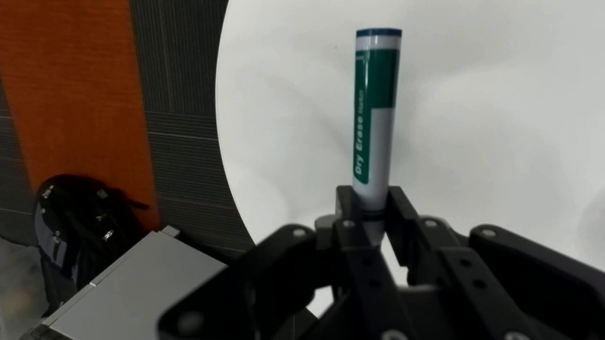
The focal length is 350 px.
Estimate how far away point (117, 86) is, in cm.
122.5
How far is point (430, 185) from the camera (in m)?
0.327
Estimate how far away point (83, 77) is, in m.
1.245
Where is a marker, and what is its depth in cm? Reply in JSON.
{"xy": [379, 40], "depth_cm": 13.1}
